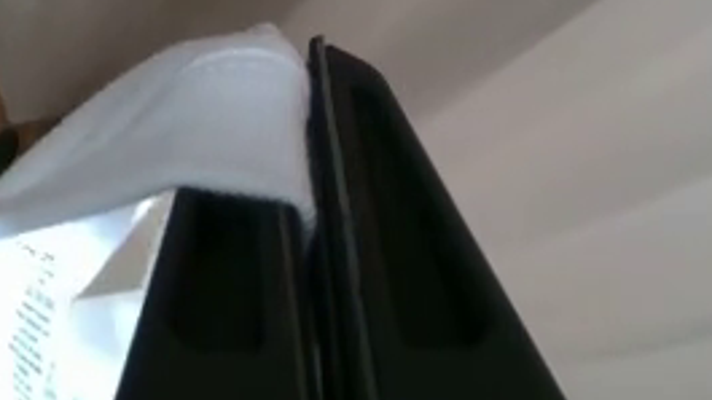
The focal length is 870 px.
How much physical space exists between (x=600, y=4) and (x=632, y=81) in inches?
3.63

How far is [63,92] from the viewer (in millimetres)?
1182

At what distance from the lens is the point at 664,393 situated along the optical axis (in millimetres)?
1143

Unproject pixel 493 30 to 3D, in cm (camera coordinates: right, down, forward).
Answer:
(11.2, -14.2, 74.0)

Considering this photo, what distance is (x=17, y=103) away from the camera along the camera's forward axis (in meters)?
1.196

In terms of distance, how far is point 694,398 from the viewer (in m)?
1.126

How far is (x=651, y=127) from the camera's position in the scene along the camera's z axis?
0.764 meters

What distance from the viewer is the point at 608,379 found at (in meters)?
1.175

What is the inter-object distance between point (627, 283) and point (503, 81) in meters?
0.322

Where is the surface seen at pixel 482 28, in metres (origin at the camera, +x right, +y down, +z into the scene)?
(0.104, -0.146, 0.747)

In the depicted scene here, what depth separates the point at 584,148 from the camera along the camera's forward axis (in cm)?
82.4

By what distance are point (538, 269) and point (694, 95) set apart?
0.359 metres

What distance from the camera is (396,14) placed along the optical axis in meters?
0.785

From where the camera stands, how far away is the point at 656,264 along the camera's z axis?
36.67 inches

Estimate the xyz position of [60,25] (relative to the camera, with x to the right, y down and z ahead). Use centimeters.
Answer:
(-35.0, -20.7, 98.7)
